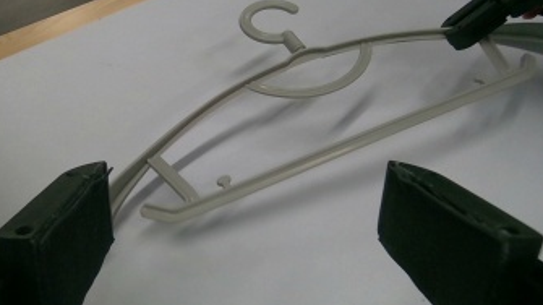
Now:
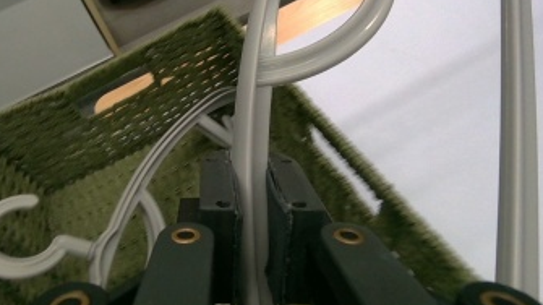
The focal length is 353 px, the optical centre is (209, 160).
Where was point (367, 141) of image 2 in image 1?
[66, 160]
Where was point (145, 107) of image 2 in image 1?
out of view
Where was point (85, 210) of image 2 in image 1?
out of view
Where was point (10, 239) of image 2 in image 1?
out of view
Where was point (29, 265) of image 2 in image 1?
out of view
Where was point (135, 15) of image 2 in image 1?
out of view
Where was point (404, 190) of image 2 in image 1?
hidden
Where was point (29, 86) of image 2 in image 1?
out of view
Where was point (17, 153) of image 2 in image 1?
out of view
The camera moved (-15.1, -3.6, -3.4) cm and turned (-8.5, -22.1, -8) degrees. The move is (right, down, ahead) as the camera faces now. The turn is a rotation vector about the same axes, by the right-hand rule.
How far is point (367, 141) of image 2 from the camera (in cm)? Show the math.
In image 1: (66, 160)
Lens distortion: small
Without the rotation = (66, 160) rotated by (8.5, 22.1, 8) degrees = (213, 99)
Disparity in x = 213 - 367 = -154 px
Pixels from centre = 213 - 209 = 4 px
Depth = (focal length × move right - pixels from centre × move ahead) / disparity = (353 × (-15.1) - 4 × (-3.4)) / (-154) = (-5330.3 - (-13.6)) / (-154) = -5316.7 / (-154) = 34.5 cm
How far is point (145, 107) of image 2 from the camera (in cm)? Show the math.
In image 1: out of view, so can't triangulate
Estimated depth ≈ 36.8 cm
